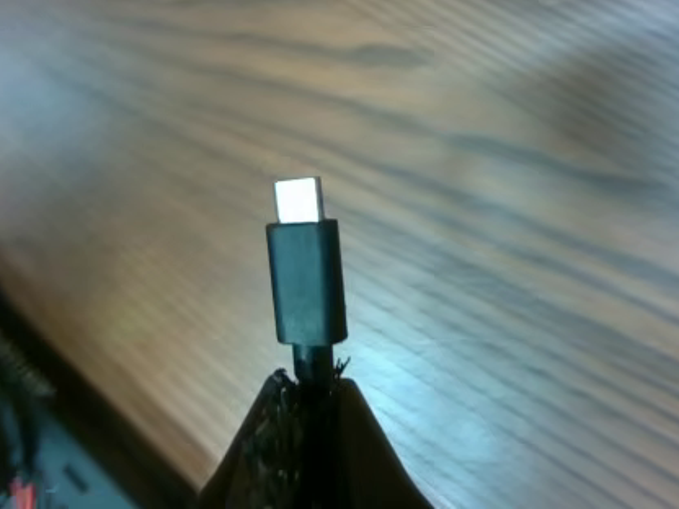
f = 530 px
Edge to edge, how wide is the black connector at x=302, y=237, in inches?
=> 0.5 inches.
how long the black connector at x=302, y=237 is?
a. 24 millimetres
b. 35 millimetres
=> b
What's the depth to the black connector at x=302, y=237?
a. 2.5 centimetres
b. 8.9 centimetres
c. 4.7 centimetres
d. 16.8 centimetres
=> b
